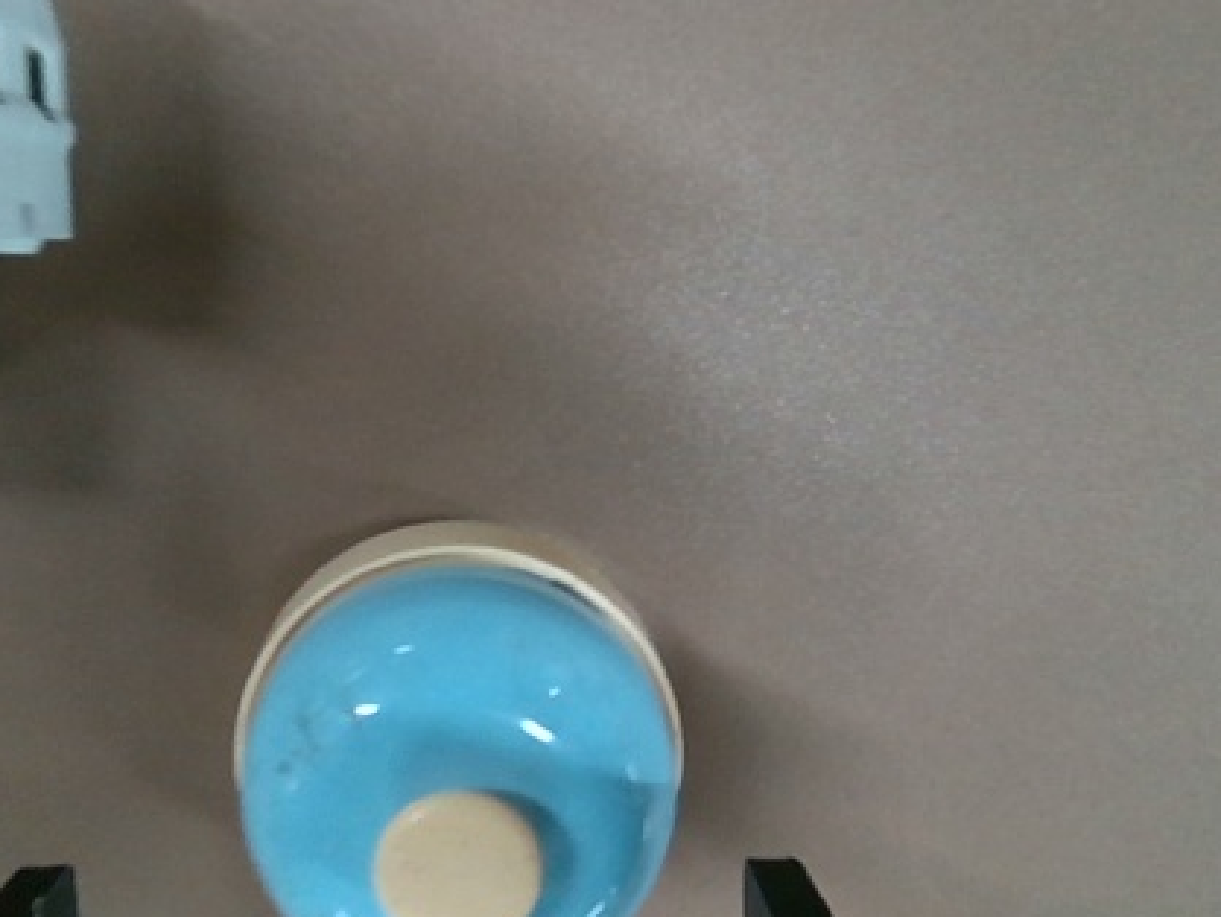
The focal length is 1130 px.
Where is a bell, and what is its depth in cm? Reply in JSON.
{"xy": [457, 801], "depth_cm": 13.4}
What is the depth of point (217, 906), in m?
0.176
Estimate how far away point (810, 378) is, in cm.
16.1
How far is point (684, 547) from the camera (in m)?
0.166
